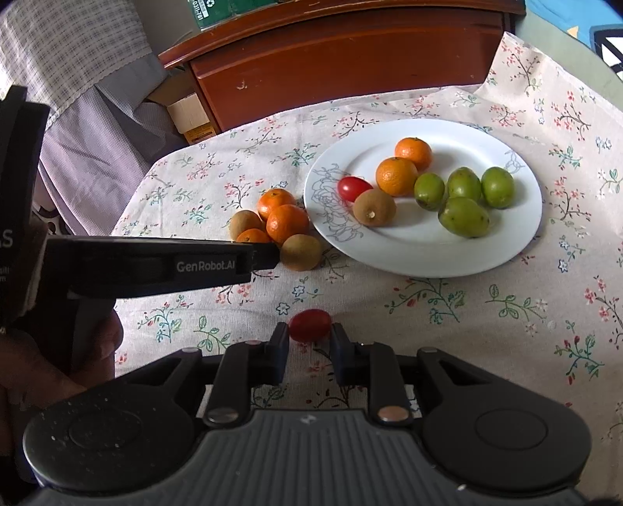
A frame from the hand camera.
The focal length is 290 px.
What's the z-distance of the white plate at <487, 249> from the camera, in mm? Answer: Maybe 164 mm.
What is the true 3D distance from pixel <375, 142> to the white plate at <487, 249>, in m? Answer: Around 0.17 m, point to point.
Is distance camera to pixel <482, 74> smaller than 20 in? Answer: yes
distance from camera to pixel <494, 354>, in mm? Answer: 135 mm from the camera.
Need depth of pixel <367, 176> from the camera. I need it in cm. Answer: Close to 25 cm.
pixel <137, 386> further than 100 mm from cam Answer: no
